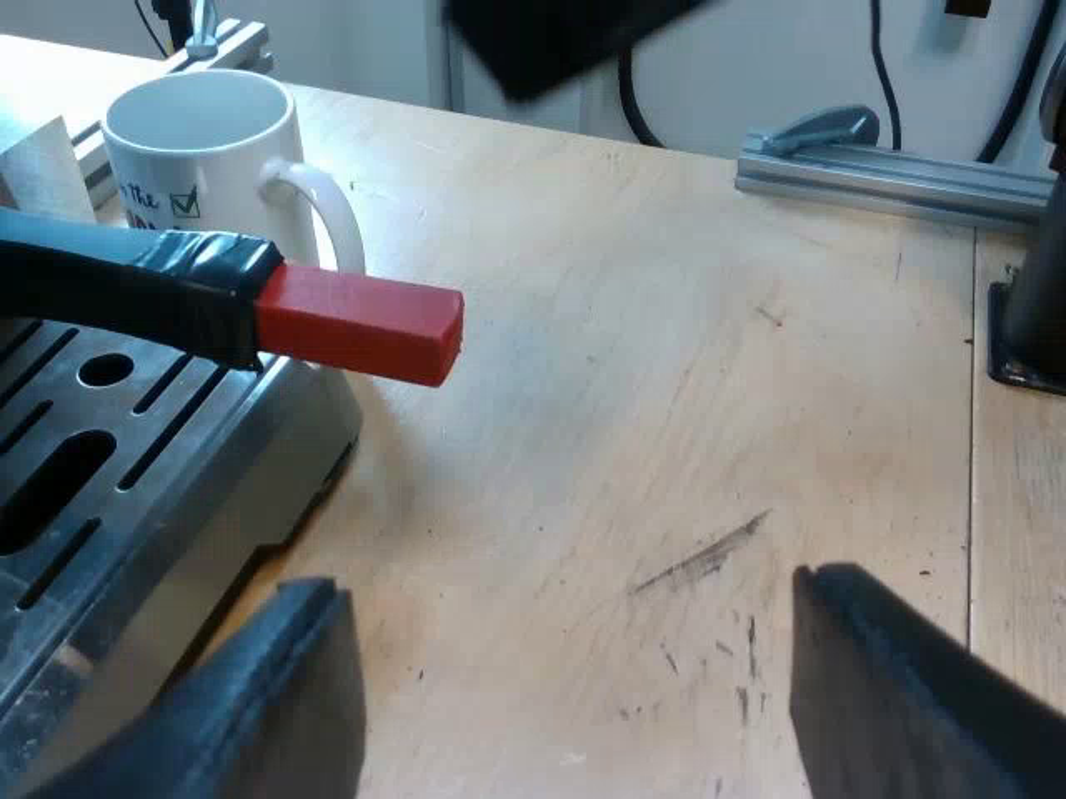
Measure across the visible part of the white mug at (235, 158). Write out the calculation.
Actual size ≈ 9.5 cm
Edge pixels: (104, 129), (333, 180)
Apparent size = sqrt((333 - 104)^2 + (180 - 129)^2) = 235 px
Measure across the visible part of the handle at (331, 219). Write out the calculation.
Actual size ≈ 5.4 cm
Edge pixels: (272, 159), (364, 253)
Apparent size = sqrt((364 - 272)^2 + (253 - 159)^2) = 132 px
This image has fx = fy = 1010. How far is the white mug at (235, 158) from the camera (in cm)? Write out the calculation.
Distance from the camera = focal length * actual size / apparent size = 1010 * 9.5 / 235 = 40.8 cm
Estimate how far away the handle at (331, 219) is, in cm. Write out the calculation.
Distance from the camera = focal length * actual size / apparent size = 1010 * 5.4 / 132 = 41.3 cm
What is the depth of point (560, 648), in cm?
34.8
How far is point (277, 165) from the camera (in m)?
0.426
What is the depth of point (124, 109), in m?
0.445
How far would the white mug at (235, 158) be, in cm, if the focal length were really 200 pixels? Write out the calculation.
Distance from the camera = focal length * actual size / apparent size = 200 * 9.5 / 235 = 8.1 cm
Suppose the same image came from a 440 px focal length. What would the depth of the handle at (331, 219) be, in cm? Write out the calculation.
Distance from the camera = focal length * actual size / apparent size = 440 * 5.4 / 132 = 18.0 cm
